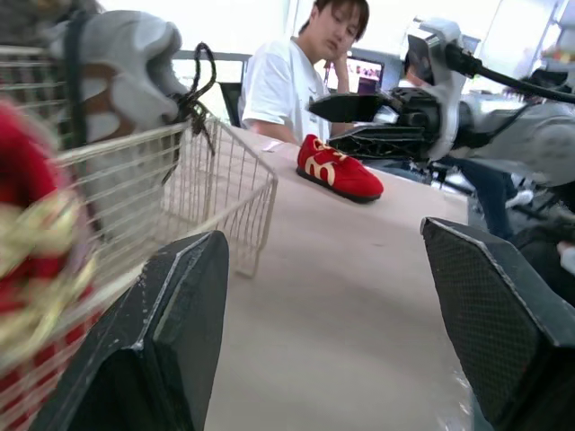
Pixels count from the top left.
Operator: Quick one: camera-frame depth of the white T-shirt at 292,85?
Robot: Roughly 1.057 m
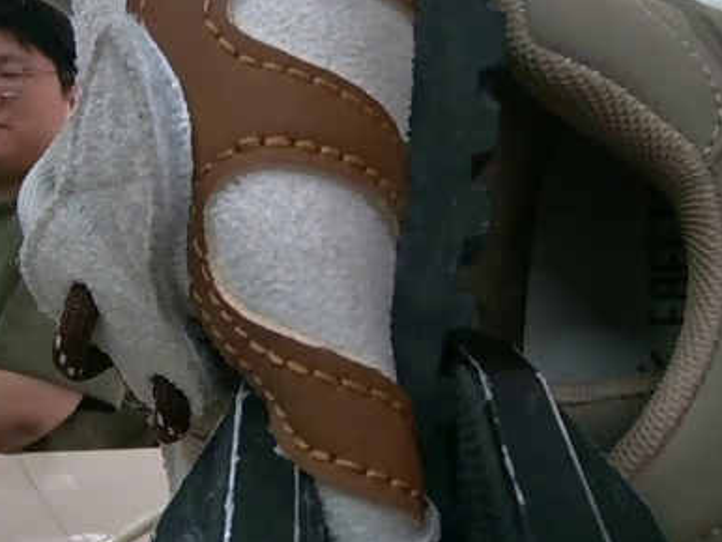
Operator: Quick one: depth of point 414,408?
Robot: Roughly 0.076 m
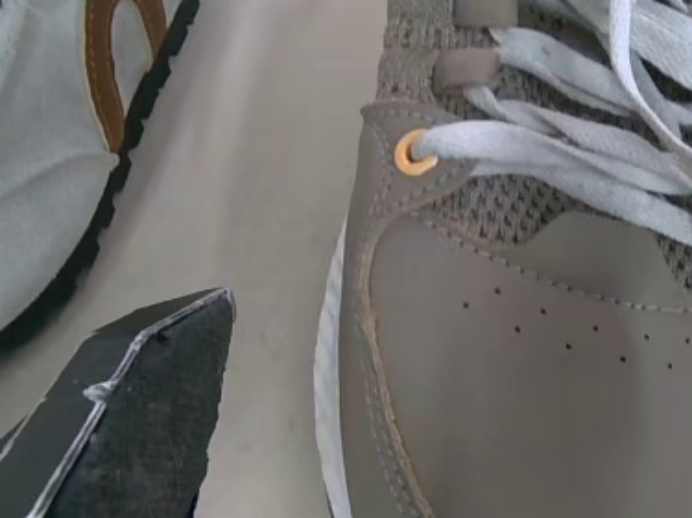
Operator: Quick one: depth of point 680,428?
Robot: Roughly 0.112 m
